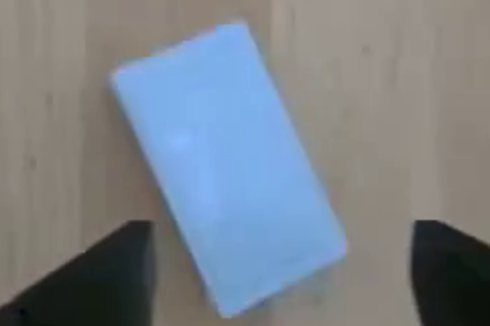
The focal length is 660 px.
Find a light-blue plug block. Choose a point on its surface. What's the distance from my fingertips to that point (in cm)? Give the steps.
Where the fingertips would meet: pixel (282, 246), depth ~ 10.9 cm
Light-blue plug block: pixel (200, 96), depth ~ 14.8 cm
Ahead = object depth - fingertip depth = 14.8 - 10.9 = 3.9 cm
Right of the fingertips ~ -1.5 cm
Down from the fingertips ~ -2.7 cm
Total distance = sqrt(ahead**2 + right**2 + down**2) = sqrt(3.9**2 + (-1.5)**2 + (-2.7)**2) = 5.0 cm
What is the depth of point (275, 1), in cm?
16.9
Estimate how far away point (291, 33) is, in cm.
16.9
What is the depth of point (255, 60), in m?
0.151
